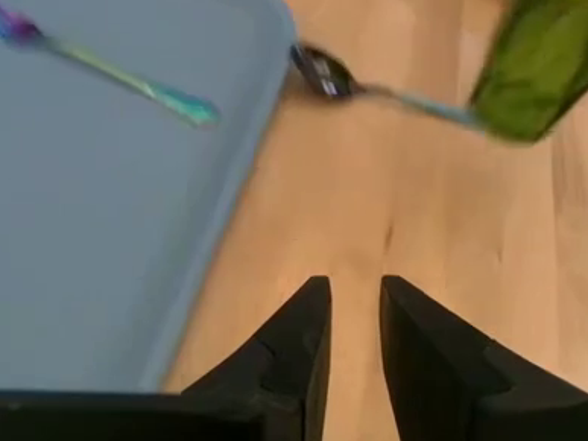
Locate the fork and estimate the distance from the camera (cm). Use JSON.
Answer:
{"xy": [75, 49], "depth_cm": 36.8}

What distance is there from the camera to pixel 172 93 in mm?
371

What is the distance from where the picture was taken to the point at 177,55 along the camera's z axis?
38.9 cm

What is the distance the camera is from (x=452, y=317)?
83 mm

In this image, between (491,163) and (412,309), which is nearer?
(412,309)

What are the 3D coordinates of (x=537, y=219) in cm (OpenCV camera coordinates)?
(20.1, -0.1, 39.9)

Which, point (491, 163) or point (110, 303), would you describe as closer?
point (110, 303)

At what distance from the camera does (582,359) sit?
35.4 cm

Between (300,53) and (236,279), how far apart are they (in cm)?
18.8

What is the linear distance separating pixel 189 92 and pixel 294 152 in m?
0.09

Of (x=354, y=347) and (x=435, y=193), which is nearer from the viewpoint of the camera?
(x=354, y=347)

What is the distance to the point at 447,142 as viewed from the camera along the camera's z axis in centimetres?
41.3

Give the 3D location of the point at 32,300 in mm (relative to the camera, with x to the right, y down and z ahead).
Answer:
(-151, 46, 288)

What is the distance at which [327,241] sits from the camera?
34.7cm

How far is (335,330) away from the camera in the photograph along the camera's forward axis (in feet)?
1.05

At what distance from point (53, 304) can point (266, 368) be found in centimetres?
26.4

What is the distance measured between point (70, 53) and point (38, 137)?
0.08 meters

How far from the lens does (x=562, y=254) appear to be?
1.282ft
